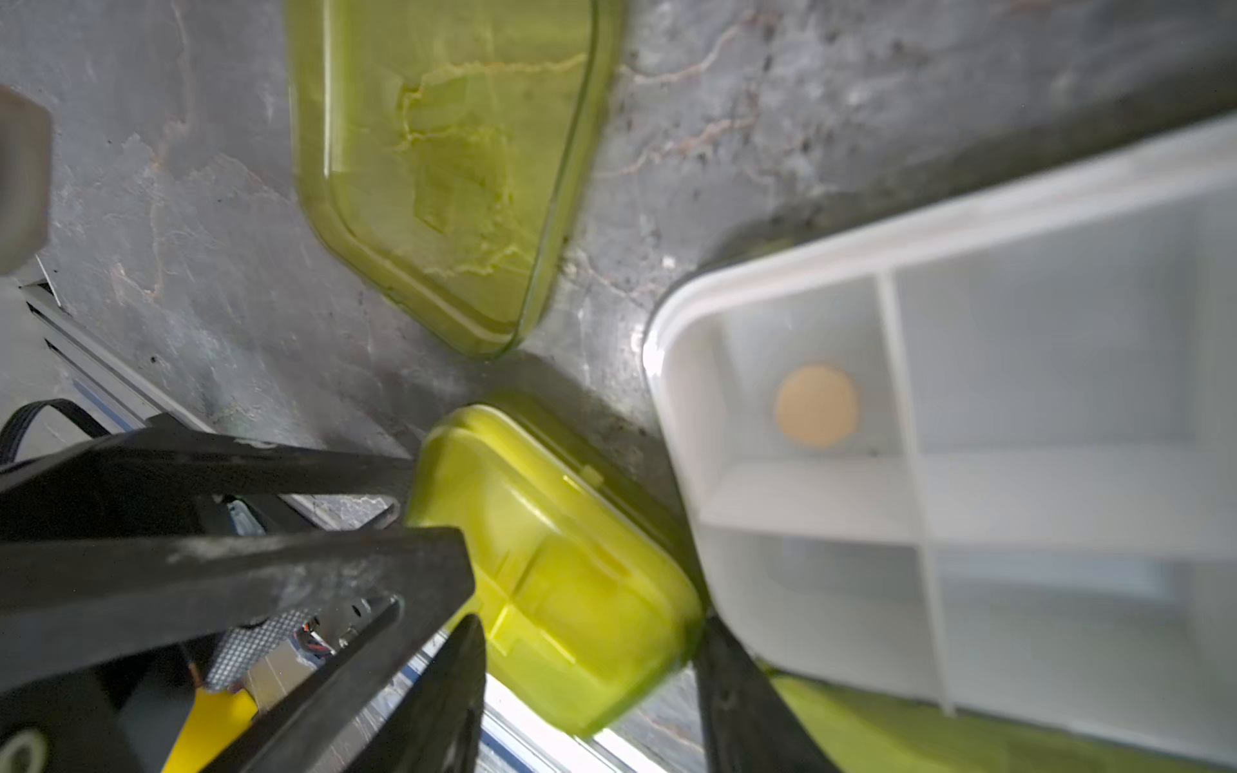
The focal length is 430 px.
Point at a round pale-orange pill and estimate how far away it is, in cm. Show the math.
Pixel: (817, 404)
Edges: (817, 364), (817, 448)
Apparent size = 448 - 364 = 84 px
True size ~ 1.4 cm
Depth = focal length * true size / apparent size = 430 * 1.4 / 84 = 7.2 cm
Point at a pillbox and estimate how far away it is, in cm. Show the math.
Pixel: (556, 556)
Edges: (442, 419), (656, 686)
Apparent size = sqrt((656 - 442)**2 + (686 - 419)**2) = 342 px
True size ~ 7.0 cm
Depth = focal length * true size / apparent size = 430 * 7.0 / 342 = 8.8 cm
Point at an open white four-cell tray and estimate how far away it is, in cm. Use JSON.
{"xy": [938, 469], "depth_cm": 6.6}
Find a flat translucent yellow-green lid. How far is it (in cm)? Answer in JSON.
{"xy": [442, 168], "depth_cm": 9.4}
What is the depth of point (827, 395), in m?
0.071
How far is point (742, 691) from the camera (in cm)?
7.2
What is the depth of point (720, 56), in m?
0.063
